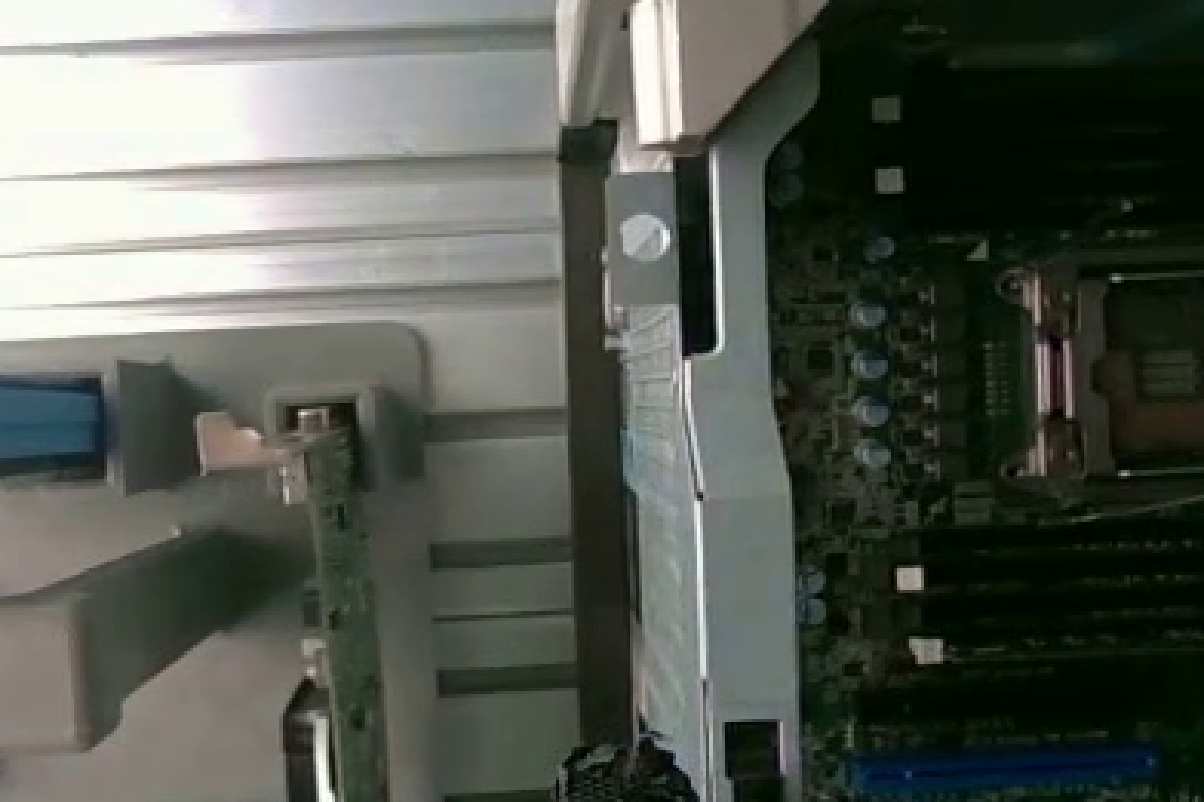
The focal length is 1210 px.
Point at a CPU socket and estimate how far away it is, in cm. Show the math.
Location: (1165, 348)
Opposite edges: (1155, 248), (1164, 478)
Size in pixels = sqrt((1164 - 1155)**2 + (478 - 248)**2) = 230 px
Physical size ~ 6.9 cm
Distance = focal length * physical size / size in pixels = 1210 * 6.9 / 230 = 36.3 cm
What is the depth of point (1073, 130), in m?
0.356
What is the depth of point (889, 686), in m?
0.362
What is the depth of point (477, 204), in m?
0.374
